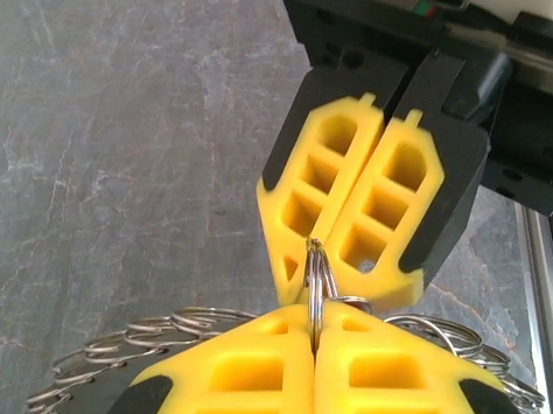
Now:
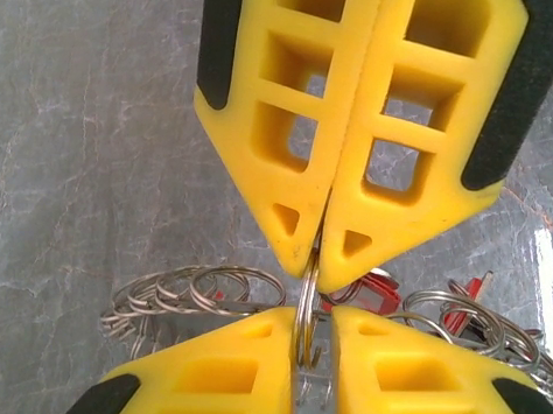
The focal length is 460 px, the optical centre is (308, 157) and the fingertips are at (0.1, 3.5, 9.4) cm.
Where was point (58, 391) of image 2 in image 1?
out of view
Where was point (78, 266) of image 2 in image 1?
[15, 339]
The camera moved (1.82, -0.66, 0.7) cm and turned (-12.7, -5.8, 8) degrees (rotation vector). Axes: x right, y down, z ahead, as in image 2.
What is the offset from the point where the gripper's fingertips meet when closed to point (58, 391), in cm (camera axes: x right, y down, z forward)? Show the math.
Same point in image 1: out of view, so can't triangulate
Estimated depth ≈ 26.8 cm
Right of the camera ≈ -14.7 cm
Down from the camera ≈ 13.8 cm
From the fingertips = (right, down, depth) - fingertips = (-14.7, 13.8, 26.8) - (0.1, 3.5, 9.4) = (-14.8, 10.3, 17.4) cm
Between the fingers? no
